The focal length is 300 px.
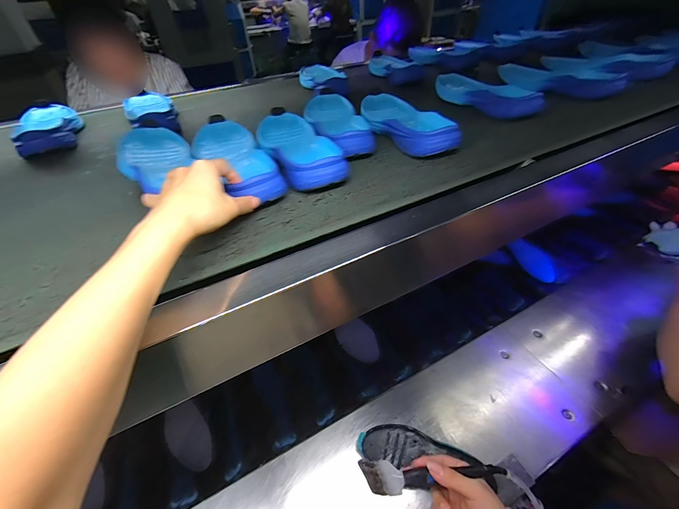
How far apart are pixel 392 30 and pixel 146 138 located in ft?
3.101

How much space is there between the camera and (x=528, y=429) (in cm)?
55.0

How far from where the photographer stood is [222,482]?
0.532m

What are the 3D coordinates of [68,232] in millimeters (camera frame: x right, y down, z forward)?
(-325, -26, 360)

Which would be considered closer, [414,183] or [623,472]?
[414,183]

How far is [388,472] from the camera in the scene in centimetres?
35.5

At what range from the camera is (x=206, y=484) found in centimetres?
52.6

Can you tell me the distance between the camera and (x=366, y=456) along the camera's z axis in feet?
1.639

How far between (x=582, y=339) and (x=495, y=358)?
0.738ft

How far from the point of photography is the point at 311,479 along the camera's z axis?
0.490 metres

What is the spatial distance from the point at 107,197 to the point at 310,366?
490 mm

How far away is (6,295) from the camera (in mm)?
287

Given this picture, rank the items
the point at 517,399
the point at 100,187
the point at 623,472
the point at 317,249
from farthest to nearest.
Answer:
the point at 623,472, the point at 517,399, the point at 100,187, the point at 317,249

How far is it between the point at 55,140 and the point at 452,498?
2.638 feet

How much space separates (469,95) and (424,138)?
0.268 metres

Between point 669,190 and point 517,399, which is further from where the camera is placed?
point 669,190

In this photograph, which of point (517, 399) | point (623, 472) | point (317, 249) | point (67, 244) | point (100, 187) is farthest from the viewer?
point (623, 472)

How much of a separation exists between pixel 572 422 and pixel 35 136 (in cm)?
106.1

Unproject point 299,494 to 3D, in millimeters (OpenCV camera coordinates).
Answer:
(-63, 379, 476)

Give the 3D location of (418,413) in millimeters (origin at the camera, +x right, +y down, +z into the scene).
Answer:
(149, 299, 566)

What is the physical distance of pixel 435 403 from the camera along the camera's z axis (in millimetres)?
577

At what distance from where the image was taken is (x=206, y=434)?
1.830 feet
